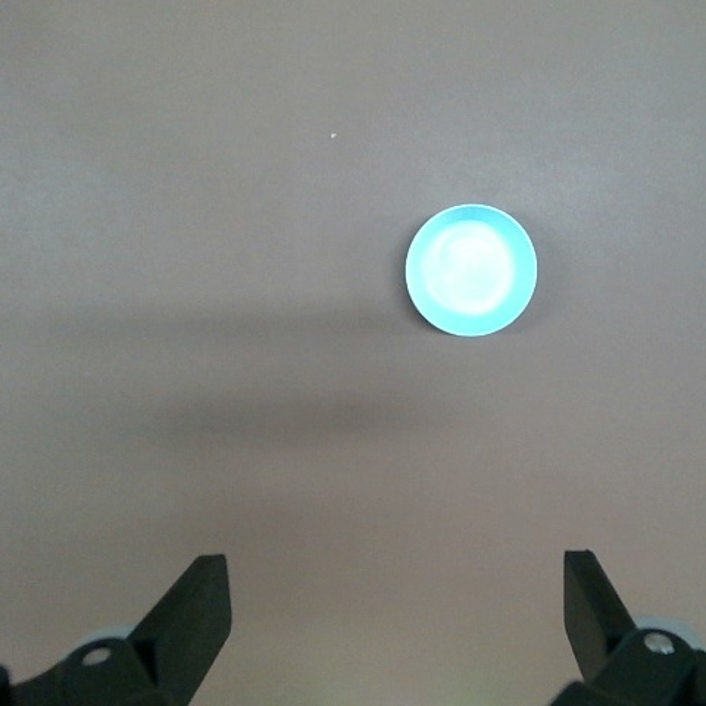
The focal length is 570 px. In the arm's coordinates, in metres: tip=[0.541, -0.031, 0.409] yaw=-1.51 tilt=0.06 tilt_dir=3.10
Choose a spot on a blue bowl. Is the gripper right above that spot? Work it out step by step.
Blue bowl: pixel (471, 256)
Where the gripper would land: (422, 341)
Error right in the image: about 0.050 m
Error up in the image: about 0.082 m
Image right, in the arm's axes = (cos(yaw), sin(yaw)) = (cos(-1.51), sin(-1.51)) = (0.061, -0.998)
Image up, in the arm's axes = (-sin(yaw), cos(yaw)) = (0.998, 0.061)
Move = error right * image right + error up * image up = 0.050 * (0.061, -0.998) + 0.082 * (0.998, 0.061) = (0.085, -0.045) m
Target = tip + move = (0.541, -0.031) + (0.085, -0.045) = (0.626, -0.076) m
Distance to move = sqrt(0.085^2 + (-0.045)^2) = 0.096 m
Lined up (within 0.02 m)? 0.096 >= 0.02, so no
